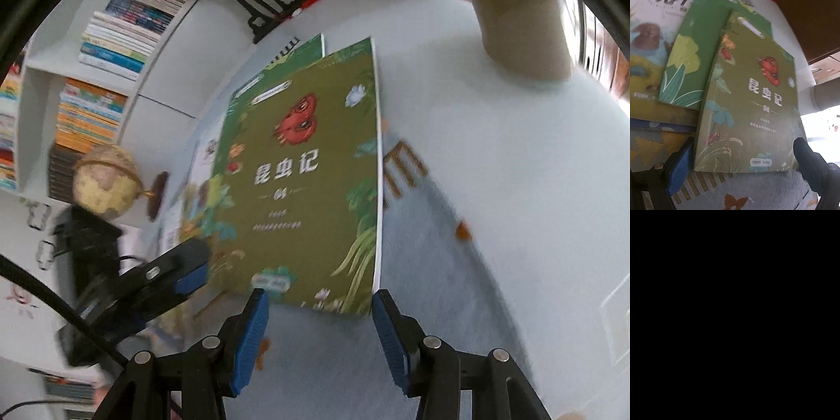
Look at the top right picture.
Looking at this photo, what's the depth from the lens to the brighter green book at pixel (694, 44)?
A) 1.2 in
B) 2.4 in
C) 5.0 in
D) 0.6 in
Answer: C)
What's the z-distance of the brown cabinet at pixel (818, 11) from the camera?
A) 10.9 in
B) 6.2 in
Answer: A)
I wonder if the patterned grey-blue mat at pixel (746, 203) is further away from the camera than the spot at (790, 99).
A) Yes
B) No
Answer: B)
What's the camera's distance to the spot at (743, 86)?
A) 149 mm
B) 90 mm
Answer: A)
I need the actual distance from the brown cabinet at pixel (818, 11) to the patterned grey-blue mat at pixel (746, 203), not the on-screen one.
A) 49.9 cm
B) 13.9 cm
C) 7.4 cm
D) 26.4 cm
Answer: A)
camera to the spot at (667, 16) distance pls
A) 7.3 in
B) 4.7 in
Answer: B)
